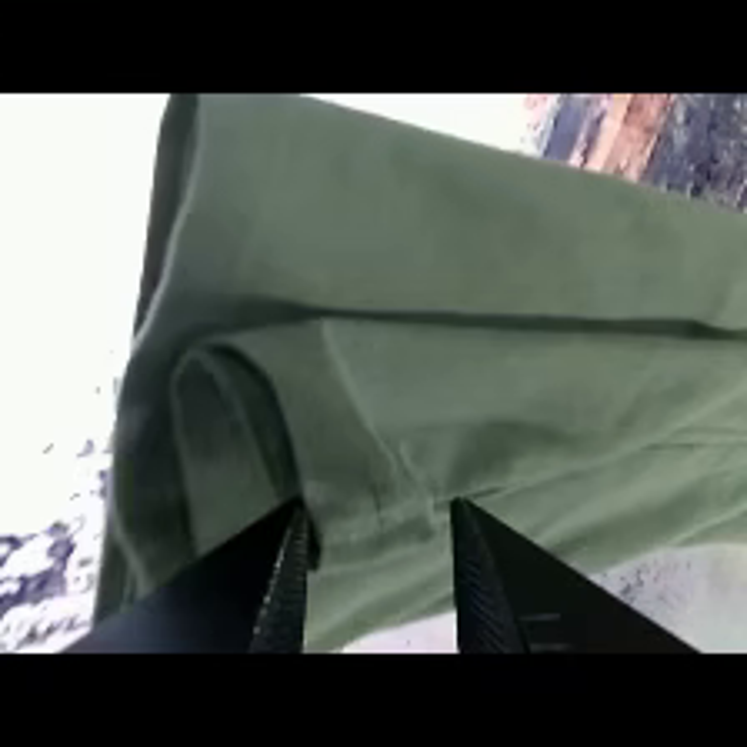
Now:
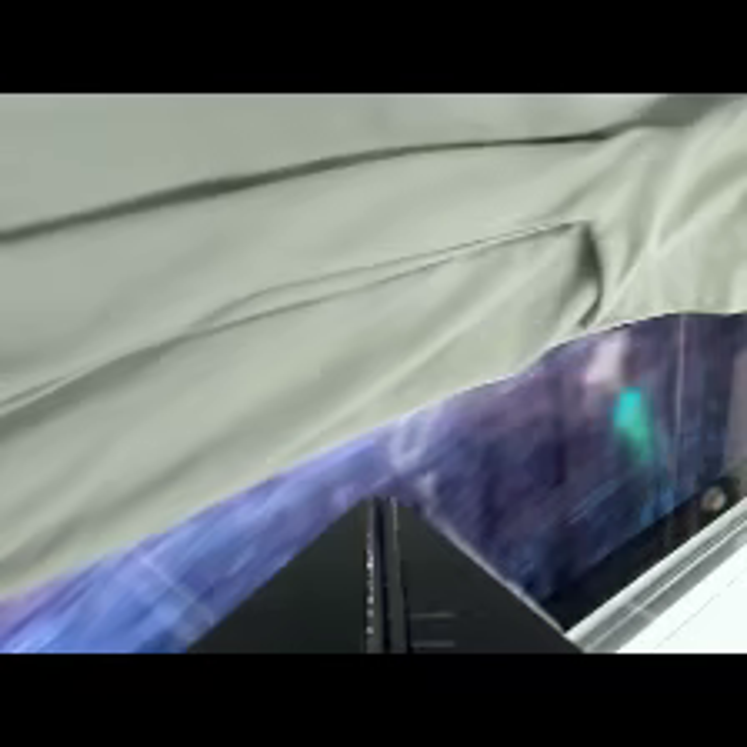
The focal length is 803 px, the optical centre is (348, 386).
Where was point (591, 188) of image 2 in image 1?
out of view
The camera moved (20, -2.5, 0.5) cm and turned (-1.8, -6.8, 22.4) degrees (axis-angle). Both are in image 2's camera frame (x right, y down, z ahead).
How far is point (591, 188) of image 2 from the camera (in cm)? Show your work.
In image 1: out of view, so can't triangulate
Estimated depth ≈ 43.3 cm
